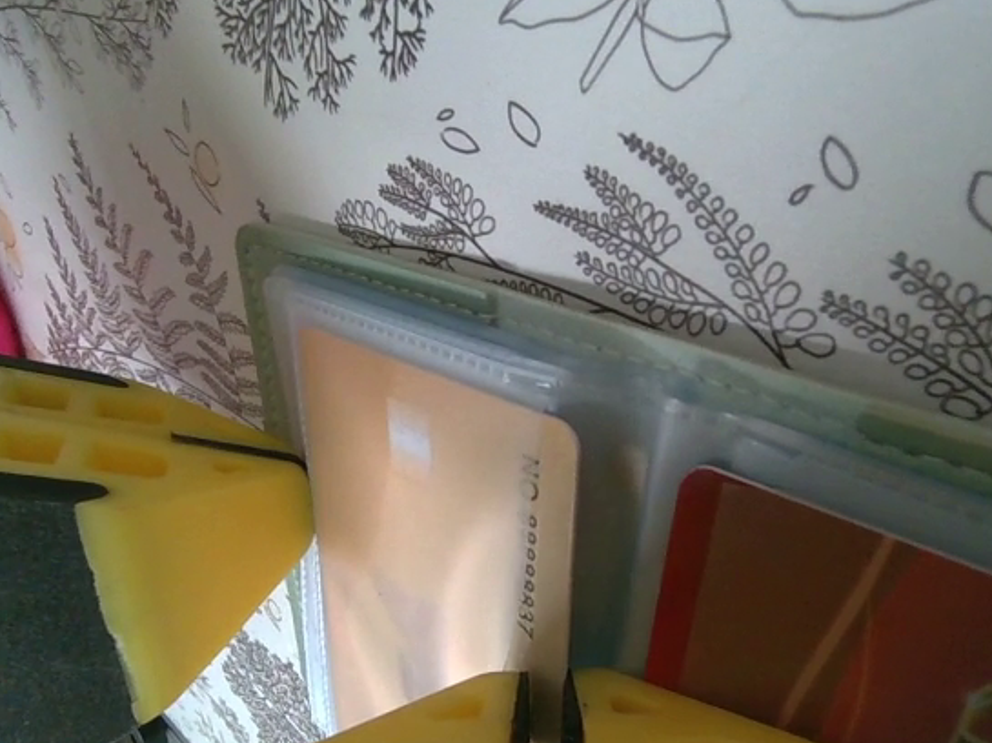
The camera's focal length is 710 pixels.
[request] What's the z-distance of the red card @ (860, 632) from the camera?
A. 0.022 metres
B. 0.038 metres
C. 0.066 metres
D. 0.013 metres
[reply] C
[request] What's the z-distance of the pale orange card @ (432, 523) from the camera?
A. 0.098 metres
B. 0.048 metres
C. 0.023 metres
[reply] A
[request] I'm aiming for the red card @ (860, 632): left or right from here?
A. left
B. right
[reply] B
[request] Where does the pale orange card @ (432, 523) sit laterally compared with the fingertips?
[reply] Left by 0.015 metres
